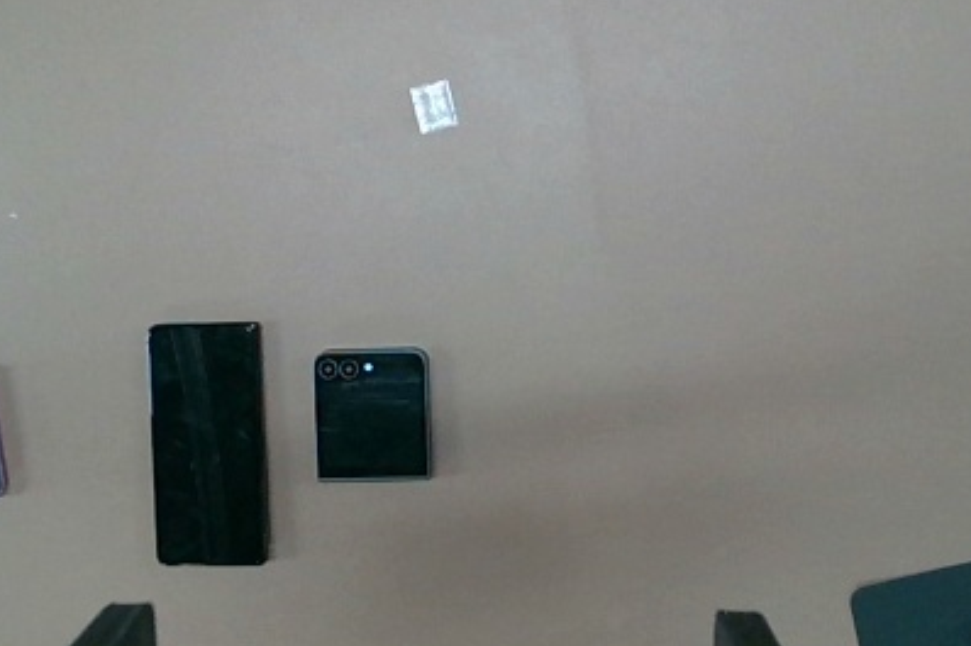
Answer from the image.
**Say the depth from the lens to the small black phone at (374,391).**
About 603 mm from the camera.

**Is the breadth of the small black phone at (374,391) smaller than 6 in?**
Yep.

